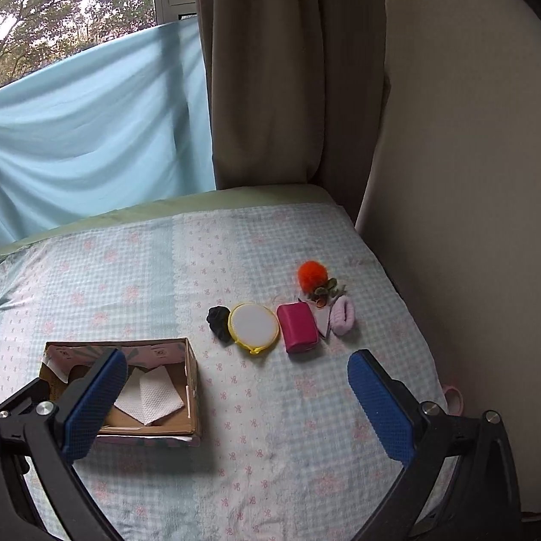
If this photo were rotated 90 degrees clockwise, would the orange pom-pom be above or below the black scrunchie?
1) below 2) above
1
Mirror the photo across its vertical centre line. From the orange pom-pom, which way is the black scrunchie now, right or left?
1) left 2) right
2
